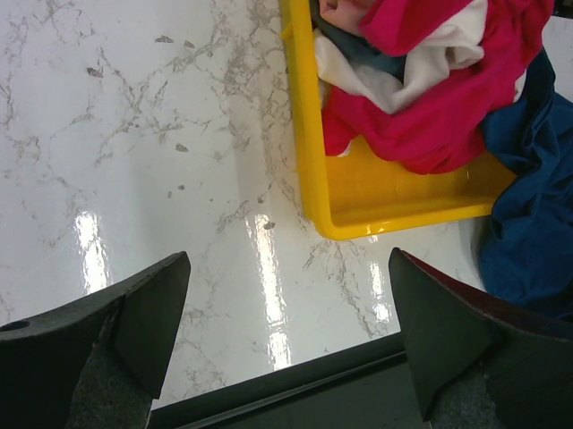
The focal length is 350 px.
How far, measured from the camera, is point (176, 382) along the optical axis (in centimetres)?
30.0

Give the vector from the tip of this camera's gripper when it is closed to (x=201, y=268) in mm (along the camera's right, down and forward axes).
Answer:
(-76, 27, 157)

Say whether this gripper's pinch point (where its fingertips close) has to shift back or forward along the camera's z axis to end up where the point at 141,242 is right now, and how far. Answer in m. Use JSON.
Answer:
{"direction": "forward", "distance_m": 0.139}

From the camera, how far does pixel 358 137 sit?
36.2cm

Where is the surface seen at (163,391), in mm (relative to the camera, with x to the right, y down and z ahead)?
(-109, 150, 296)

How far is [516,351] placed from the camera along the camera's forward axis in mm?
65

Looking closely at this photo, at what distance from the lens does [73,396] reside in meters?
0.071

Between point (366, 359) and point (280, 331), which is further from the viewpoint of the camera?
point (366, 359)

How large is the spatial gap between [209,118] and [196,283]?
145 millimetres

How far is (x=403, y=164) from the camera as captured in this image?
37.2 centimetres

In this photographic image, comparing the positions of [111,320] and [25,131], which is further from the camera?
[25,131]

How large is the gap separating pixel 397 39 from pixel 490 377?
9.24 inches

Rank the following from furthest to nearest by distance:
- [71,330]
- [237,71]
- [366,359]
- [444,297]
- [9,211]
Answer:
1. [366,359]
2. [237,71]
3. [9,211]
4. [444,297]
5. [71,330]

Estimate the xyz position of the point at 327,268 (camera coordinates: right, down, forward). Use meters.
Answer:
(0.036, 0.052, 0.352)

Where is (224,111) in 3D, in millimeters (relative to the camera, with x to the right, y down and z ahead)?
(-60, -94, 312)

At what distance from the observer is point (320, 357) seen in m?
0.352

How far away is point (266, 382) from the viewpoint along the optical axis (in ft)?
1.086

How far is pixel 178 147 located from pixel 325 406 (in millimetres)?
286

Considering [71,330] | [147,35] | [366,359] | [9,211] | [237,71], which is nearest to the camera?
[71,330]

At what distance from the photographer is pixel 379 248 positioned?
0.375 metres

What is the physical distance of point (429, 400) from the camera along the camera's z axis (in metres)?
0.107

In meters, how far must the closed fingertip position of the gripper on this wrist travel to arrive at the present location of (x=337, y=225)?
0.150

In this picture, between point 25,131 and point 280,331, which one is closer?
point 25,131

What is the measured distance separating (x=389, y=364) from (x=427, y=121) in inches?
10.14

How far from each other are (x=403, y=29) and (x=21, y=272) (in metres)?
0.326

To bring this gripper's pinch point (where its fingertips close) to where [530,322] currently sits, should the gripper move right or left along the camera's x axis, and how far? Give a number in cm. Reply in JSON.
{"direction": "right", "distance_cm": 5.3}

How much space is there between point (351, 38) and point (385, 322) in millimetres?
282
